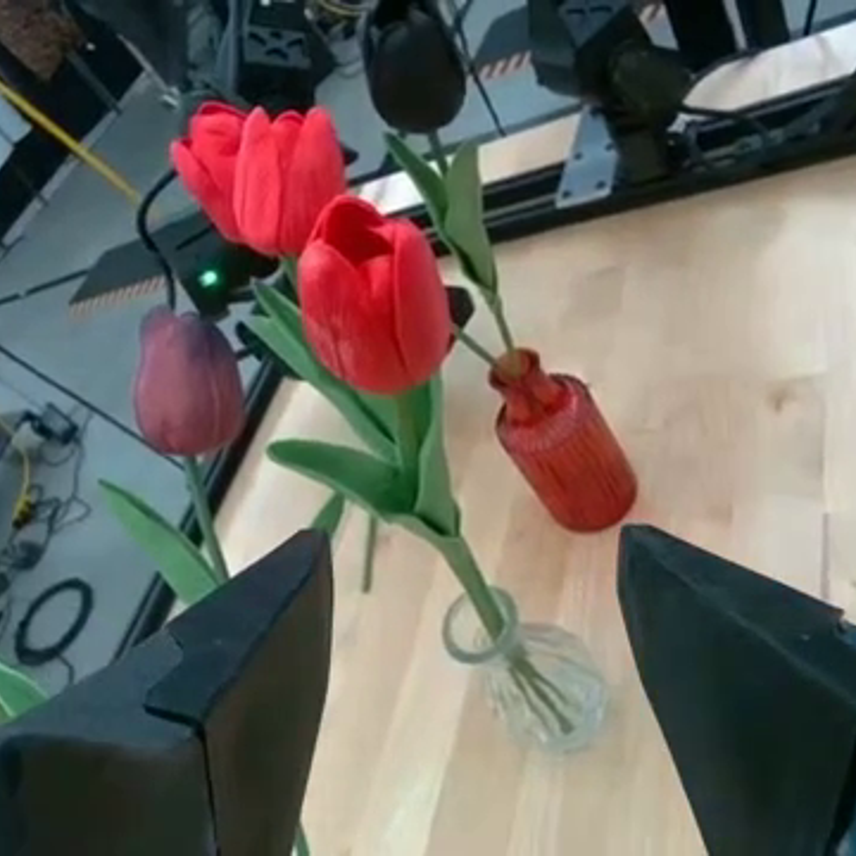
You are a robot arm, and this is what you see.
Seen by the camera, which item is not farther left, the red vase @ column 559, row 441 or the leaf @ column 189, row 574?
Answer:
the red vase
Should a rope on the red vase @ column 559, row 441 be pulled rightwards to centre it in the frame?
Answer:
no
Which side of the black tulip @ column 417, row 72 would I tap, left or right as seen in the image, to move it closer to the leaf @ column 189, row 574?
Answer:
right
Is it true that the black tulip @ column 417, row 72 is closer to the camera than the red vase @ column 559, row 441?
Answer:
yes
